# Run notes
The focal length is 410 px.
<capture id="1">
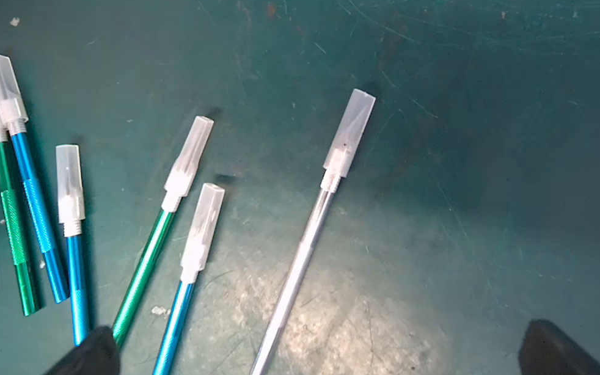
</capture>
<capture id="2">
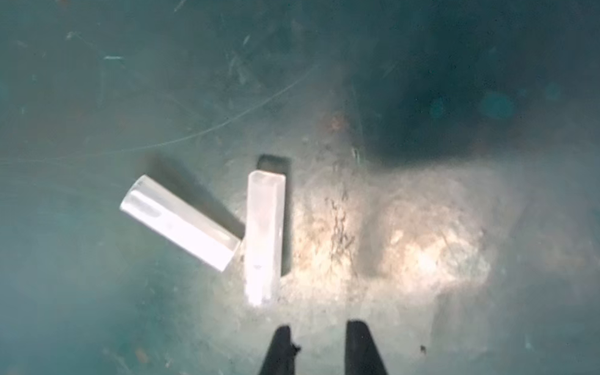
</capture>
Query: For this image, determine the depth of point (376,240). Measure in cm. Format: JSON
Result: {"estimate_cm": 13.1}
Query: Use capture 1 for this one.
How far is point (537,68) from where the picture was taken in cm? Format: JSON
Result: {"estimate_cm": 19.0}
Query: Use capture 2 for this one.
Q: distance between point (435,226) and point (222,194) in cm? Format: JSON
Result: {"estimate_cm": 6.8}
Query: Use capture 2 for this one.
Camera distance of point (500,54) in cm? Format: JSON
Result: {"estimate_cm": 9.7}
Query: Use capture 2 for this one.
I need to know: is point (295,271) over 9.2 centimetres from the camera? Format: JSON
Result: {"estimate": true}
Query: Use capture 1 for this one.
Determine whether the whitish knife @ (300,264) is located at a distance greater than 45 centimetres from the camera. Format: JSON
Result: {"estimate": false}
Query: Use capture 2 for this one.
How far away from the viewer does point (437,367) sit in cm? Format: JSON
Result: {"estimate_cm": 14.5}
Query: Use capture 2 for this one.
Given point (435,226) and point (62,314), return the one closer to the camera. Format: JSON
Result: {"estimate": "point (435,226)"}
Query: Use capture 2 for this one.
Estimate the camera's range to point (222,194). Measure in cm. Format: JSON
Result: {"estimate_cm": 14.0}
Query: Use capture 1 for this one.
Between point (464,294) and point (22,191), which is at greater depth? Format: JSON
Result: {"estimate": "point (22,191)"}
